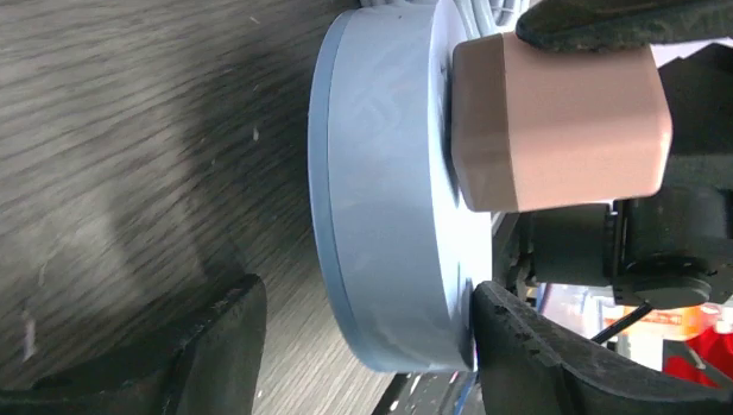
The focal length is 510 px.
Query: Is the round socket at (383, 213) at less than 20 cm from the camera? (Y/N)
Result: Y
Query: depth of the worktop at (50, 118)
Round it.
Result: 10 cm
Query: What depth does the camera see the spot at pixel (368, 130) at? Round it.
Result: 11 cm
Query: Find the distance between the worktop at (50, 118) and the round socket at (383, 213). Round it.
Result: 7 cm
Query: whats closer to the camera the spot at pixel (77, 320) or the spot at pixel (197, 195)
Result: the spot at pixel (77, 320)
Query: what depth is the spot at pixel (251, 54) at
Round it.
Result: 15 cm
